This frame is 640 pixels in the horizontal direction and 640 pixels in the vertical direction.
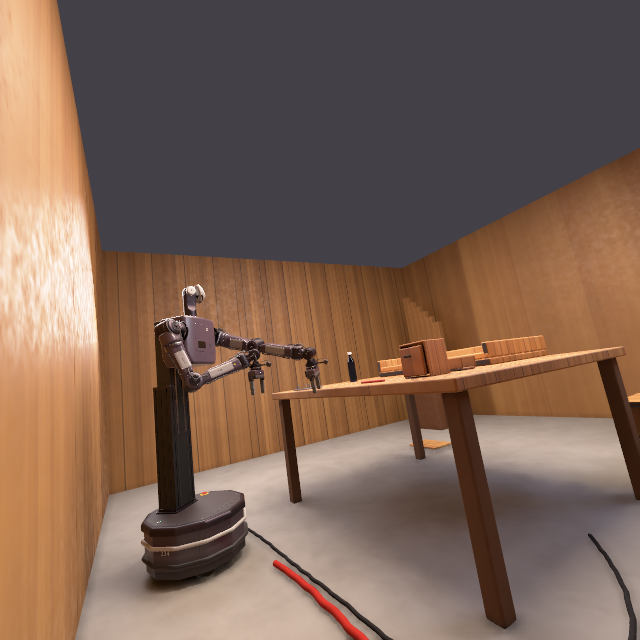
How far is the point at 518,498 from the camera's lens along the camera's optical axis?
1.93 m

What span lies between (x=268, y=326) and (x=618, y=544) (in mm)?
3813

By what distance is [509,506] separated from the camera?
1.84m

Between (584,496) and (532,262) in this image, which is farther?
(532,262)

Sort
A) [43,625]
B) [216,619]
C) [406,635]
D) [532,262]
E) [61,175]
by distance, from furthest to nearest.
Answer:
[532,262]
[61,175]
[216,619]
[406,635]
[43,625]

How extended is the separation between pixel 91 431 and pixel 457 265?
4869mm

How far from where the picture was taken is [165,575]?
153.2 centimetres

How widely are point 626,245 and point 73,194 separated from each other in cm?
466.3

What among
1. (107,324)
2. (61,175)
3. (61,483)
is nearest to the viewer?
(61,483)

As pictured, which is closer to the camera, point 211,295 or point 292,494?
point 292,494

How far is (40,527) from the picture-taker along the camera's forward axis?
0.87 m

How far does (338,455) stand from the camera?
3600mm

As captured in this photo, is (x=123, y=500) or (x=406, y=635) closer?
(x=406, y=635)

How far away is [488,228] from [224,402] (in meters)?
4.22

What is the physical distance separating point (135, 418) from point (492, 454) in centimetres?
353.2

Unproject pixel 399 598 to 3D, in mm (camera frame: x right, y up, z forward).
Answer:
(296, -1036, 1237)

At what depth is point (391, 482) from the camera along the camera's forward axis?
98.72 inches

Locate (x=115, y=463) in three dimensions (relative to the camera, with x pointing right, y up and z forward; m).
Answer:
(-2.091, -1.467, 3.400)

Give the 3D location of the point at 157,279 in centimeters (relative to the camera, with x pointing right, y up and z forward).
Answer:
(-194.8, 48.6, 398.7)

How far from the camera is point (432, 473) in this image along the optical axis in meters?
2.58

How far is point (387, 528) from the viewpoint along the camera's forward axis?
179.3cm

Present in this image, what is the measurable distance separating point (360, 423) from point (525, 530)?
11.173 ft

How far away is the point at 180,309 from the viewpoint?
4.04m
